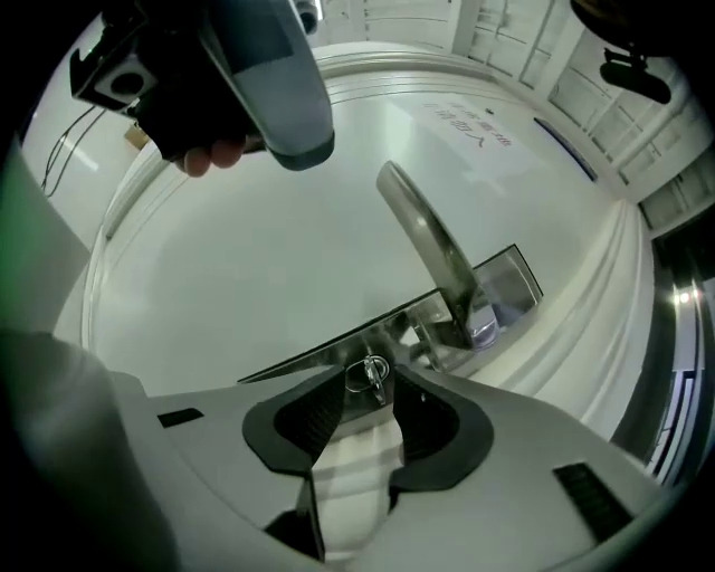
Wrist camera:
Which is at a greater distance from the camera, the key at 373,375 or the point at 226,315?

The point at 226,315.

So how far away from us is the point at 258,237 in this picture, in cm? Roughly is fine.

About 18 centimeters.

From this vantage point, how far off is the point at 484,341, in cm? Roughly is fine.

About 8 centimeters.

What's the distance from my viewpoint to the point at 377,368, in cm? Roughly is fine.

About 13 centimeters.

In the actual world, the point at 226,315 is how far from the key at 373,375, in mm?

About 165 millimeters.

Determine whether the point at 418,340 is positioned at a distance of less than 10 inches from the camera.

Yes.

